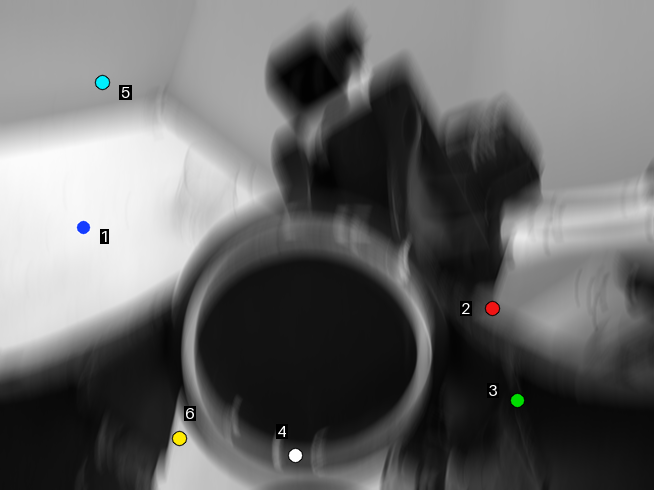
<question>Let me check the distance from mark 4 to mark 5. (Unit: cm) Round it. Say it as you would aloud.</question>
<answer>seventy-nine centimetres</answer>
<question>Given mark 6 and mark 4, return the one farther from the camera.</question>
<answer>mark 6</answer>
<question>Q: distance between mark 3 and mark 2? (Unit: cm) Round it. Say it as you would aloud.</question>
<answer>eighty-two centimetres</answer>
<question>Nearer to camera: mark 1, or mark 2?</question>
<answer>mark 1</answer>
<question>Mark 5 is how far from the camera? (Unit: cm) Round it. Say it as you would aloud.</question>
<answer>seventy centimetres</answer>
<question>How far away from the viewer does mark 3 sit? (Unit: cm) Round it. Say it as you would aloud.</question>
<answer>seven centimetres</answer>
